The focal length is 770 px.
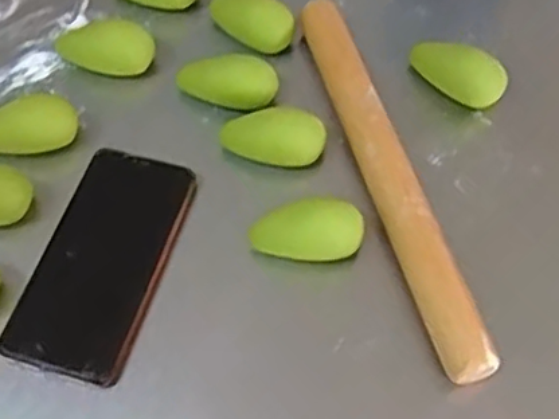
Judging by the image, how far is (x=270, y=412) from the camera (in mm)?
444

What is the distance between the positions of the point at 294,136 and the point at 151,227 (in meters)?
0.113

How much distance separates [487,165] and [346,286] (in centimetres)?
14.1

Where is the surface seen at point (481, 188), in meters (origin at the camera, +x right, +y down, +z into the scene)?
(0.138, -0.014, 0.533)

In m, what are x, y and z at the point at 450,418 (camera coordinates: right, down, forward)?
(0.099, 0.121, 0.450)

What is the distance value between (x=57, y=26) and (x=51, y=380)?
0.974ft

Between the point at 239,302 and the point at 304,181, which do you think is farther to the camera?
the point at 304,181

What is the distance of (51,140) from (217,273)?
155 mm

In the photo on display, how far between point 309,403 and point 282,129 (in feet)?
0.591

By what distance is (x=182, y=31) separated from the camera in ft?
2.042

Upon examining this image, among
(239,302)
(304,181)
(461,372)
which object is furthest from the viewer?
(304,181)

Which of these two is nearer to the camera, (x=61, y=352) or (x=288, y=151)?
(x=61, y=352)

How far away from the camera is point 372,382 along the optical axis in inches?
18.06

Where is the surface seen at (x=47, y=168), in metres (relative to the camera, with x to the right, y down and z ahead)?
(-0.163, -0.029, 0.540)

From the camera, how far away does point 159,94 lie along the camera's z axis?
1.904ft

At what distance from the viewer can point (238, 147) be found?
530 millimetres

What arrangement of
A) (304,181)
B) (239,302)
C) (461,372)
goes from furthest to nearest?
(304,181)
(239,302)
(461,372)

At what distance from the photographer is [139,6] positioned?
2.029ft

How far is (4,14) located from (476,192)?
15.64 inches

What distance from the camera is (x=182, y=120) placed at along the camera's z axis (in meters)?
0.560

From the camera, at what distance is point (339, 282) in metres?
0.490

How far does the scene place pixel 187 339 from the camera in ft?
1.539

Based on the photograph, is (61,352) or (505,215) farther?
(505,215)
